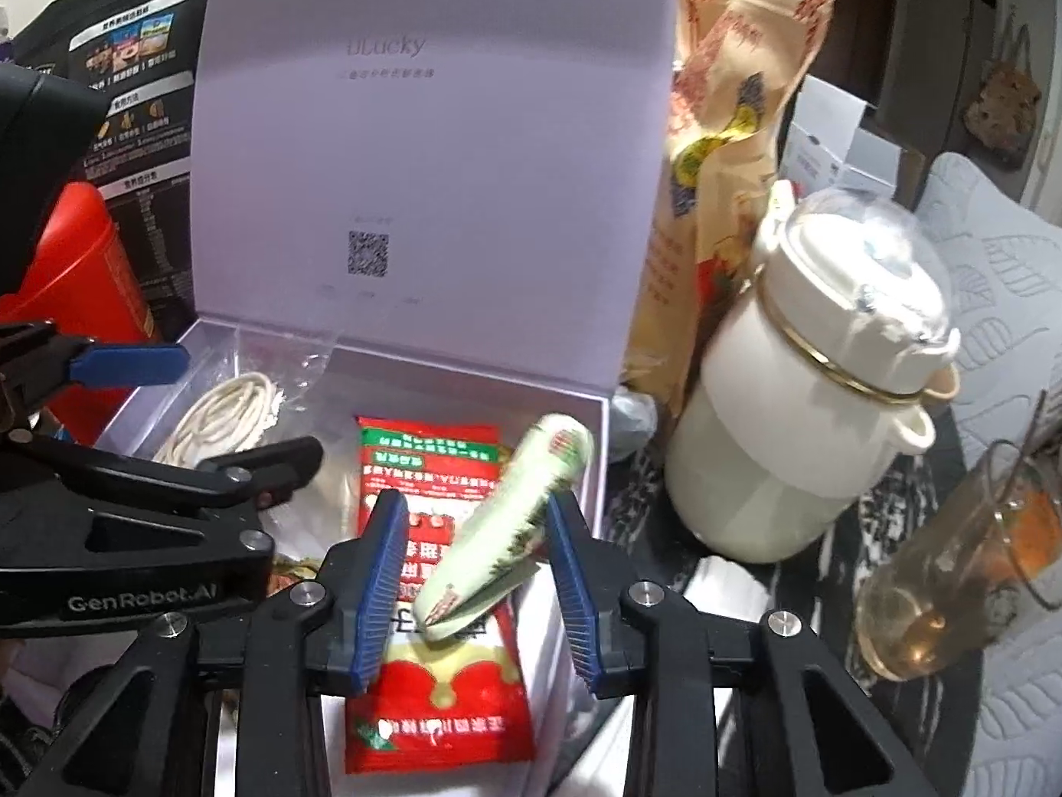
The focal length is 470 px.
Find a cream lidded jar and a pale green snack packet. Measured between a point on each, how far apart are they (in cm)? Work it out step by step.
Cream lidded jar: pixel (815, 407), depth ≈ 12.5 cm
Pale green snack packet: pixel (504, 521), depth ≈ 11.7 cm
Gap in the image plane ≈ 10.7 cm
Depth gap = 12.5 − 11.7 = 0.8 cm
Straight-line distance = √(gap in the image plane² + depth gap²) = √(10.7² + 0.8²) = 10.7 cm
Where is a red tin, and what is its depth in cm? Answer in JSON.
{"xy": [80, 277], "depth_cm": 15.7}
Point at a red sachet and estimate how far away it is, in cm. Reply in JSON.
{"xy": [442, 697], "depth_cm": 11.6}
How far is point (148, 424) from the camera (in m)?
0.201
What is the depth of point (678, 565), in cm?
19.3
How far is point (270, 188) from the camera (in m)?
0.189
